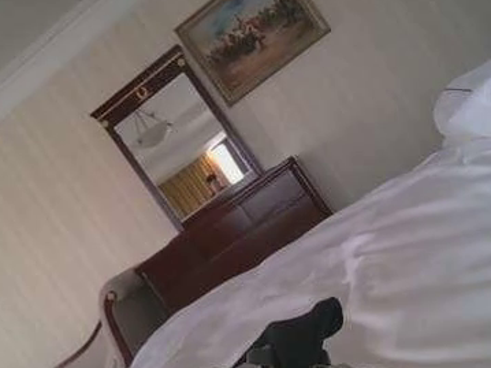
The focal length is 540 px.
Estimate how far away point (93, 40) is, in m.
3.544
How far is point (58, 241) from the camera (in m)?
3.776
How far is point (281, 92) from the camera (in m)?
3.434
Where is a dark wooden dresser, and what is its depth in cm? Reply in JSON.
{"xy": [257, 218], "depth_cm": 310.7}
